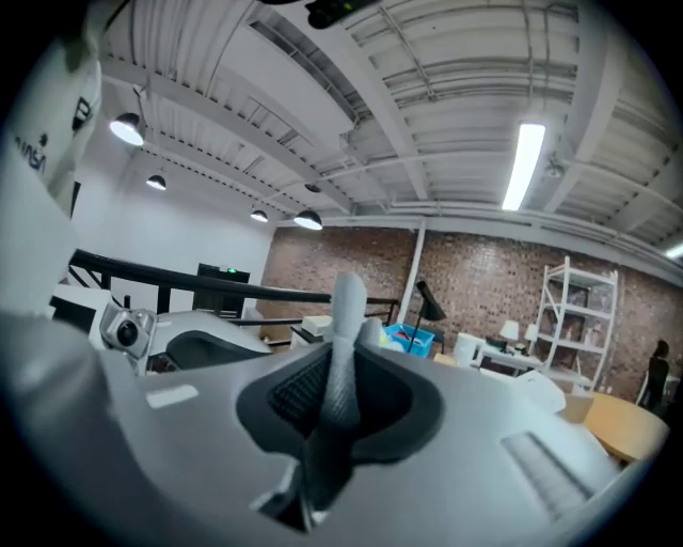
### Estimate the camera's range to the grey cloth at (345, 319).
Estimated at 4.1 inches.

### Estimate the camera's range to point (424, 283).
Estimated at 25.0 inches.

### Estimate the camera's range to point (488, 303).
Estimated at 73.3 inches.

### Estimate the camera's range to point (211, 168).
Estimated at 106.0 inches.

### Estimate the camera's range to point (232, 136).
Estimated at 65.0 inches.

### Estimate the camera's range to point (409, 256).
Estimated at 110.4 inches.

